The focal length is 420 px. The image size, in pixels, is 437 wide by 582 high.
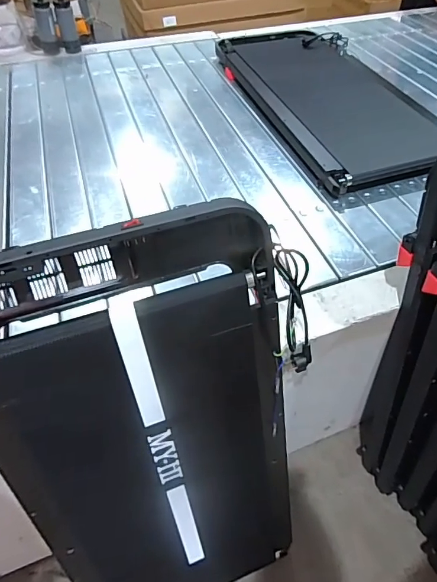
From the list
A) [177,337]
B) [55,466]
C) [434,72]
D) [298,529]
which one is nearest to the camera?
[177,337]

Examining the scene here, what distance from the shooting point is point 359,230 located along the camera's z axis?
1015 millimetres

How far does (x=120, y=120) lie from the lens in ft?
4.50

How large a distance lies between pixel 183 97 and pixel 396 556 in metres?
1.55

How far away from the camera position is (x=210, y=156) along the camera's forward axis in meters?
1.22

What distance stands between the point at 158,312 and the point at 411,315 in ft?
1.72

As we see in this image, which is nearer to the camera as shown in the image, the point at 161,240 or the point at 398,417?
the point at 161,240

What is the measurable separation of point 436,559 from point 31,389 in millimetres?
1101

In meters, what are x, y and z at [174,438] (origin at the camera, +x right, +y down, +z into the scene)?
(-0.078, 0.262, 0.813)

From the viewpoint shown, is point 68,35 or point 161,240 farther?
point 68,35

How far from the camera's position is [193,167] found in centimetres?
119.7

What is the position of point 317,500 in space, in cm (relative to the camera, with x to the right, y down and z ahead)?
(28.6, 58.6, 127.5)

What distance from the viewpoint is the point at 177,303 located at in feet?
2.13

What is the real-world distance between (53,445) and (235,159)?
848mm

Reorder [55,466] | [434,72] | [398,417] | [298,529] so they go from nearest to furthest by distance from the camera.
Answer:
[55,466], [398,417], [298,529], [434,72]

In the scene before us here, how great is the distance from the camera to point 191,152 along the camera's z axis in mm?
1238

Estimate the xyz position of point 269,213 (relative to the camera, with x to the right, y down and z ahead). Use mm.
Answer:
(133, -204, 1054)

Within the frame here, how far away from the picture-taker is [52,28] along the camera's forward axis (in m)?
1.61

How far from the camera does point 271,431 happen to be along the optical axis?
87.1cm

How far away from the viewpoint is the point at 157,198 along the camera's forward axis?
1.12m

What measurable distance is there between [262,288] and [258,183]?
0.53 m

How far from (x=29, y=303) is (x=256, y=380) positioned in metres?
0.39
